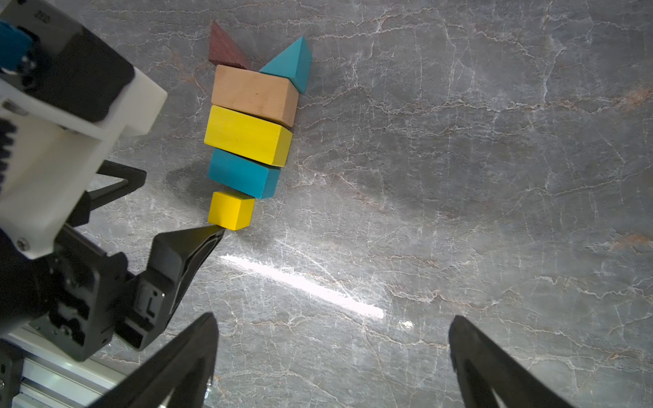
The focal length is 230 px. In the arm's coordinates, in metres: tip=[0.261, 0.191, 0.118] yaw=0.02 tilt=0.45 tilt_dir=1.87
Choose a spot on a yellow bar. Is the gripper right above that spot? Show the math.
Yellow bar: at (248, 136)
Going straight down, the gripper lands at: (348, 255)
Error right in the picture ≈ -0.077 m
Error up in the picture ≈ 0.094 m
Picture right, in the arm's axes = (cos(yaw), sin(yaw)) = (cos(0.02), sin(0.02)) = (1.000, 0.020)
Picture up, in the arm's axes = (-sin(yaw), cos(yaw)) = (-0.020, 1.000)
Move = error right × picture right + error up × picture up = -0.077 × (1.000, 0.020) + 0.094 × (-0.020, 1.000) = (-0.079, 0.092) m
Target = tip + move = (0.261, 0.191) + (-0.079, 0.092) = (0.182, 0.283) m
Distance to move = √((-0.079)² + 0.092²) = 0.121 m
Lined up (within 0.02 m)? 0.121 ≥ 0.02, so no
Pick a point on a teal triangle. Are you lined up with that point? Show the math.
Teal triangle: at (291, 64)
Going straight down, the gripper lands at: (348, 255)
Error right in the picture ≈ -0.042 m
Error up in the picture ≈ 0.143 m
Picture right, in the arm's axes = (cos(yaw), sin(yaw)) = (cos(0.02), sin(0.02)) = (1.000, 0.020)
Picture up, in the arm's axes = (-sin(yaw), cos(yaw)) = (-0.020, 1.000)
Move = error right × picture right + error up × picture up = -0.042 × (1.000, 0.020) + 0.143 × (-0.020, 1.000) = (-0.045, 0.142) m
Target = tip + move = (0.261, 0.191) + (-0.045, 0.142) = (0.216, 0.333) m
Distance to move = √((-0.045)² + 0.142²) = 0.149 m
Lined up (within 0.02 m)? 0.149 ≥ 0.02, so no
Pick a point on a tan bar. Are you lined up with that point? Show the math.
Tan bar: at (255, 93)
Going straight down, the gripper lands at: (348, 255)
Error right in the picture ≈ -0.072 m
Error up in the picture ≈ 0.123 m
Picture right, in the arm's axes = (cos(yaw), sin(yaw)) = (cos(0.02), sin(0.02)) = (1.000, 0.020)
Picture up, in the arm's axes = (-sin(yaw), cos(yaw)) = (-0.020, 1.000)
Move = error right × picture right + error up × picture up = -0.072 × (1.000, 0.020) + 0.123 × (-0.020, 1.000) = (-0.074, 0.122) m
Target = tip + move = (0.261, 0.191) + (-0.074, 0.122) = (0.187, 0.313) m
Distance to move = √((-0.074)² + 0.122²) = 0.143 m
Lined up (within 0.02 m)? 0.143 ≥ 0.02, so no
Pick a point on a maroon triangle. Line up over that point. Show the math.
Maroon triangle: at (227, 48)
Going straight down, the gripper lands at: (348, 255)
Error right in the picture ≈ -0.095 m
Error up in the picture ≈ 0.157 m
Picture right, in the arm's axes = (cos(yaw), sin(yaw)) = (cos(0.02), sin(0.02)) = (1.000, 0.020)
Picture up, in the arm's axes = (-sin(yaw), cos(yaw)) = (-0.020, 1.000)
Move = error right × picture right + error up × picture up = -0.095 × (1.000, 0.020) + 0.157 × (-0.020, 1.000) = (-0.098, 0.155) m
Target = tip + move = (0.261, 0.191) + (-0.098, 0.155) = (0.163, 0.346) m
Distance to move = √((-0.098)² + 0.155²) = 0.183 m
Already lined up (within 0.02 m)? 0.183 ≥ 0.02, so no
